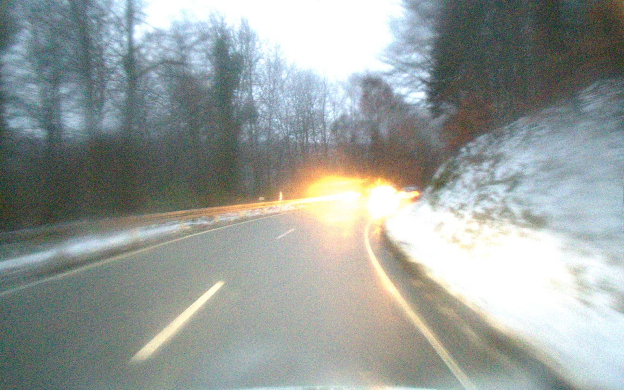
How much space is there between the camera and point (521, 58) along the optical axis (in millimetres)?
13244

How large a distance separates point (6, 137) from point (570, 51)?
45.7 feet

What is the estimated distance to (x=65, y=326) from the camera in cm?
583

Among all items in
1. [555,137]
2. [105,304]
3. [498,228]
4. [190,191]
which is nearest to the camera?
[105,304]

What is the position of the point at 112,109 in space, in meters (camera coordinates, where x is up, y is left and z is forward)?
(3.94, 10.19, 26.12)

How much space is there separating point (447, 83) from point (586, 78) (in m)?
13.2

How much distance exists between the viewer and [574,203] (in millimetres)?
8950

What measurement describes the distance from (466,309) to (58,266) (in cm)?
757

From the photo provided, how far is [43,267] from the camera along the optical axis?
9544mm

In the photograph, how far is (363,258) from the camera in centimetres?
1211

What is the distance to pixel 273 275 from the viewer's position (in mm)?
9828

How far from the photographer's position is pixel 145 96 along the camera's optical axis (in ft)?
94.5

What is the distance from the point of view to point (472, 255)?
1132 centimetres

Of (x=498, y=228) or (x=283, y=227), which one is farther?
(x=283, y=227)

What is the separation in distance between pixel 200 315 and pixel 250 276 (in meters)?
3.03

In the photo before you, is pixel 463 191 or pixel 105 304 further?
pixel 463 191

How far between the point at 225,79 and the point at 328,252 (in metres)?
39.3

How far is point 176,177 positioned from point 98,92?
7.04 meters

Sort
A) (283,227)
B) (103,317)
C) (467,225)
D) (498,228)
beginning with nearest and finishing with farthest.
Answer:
(103,317)
(498,228)
(467,225)
(283,227)

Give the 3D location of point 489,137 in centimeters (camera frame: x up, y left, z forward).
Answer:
(197, -657, 1999)

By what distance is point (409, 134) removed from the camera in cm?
7690

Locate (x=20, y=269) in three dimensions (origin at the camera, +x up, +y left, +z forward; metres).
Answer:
(-1.31, 5.25, 9.27)

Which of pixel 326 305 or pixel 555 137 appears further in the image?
pixel 555 137
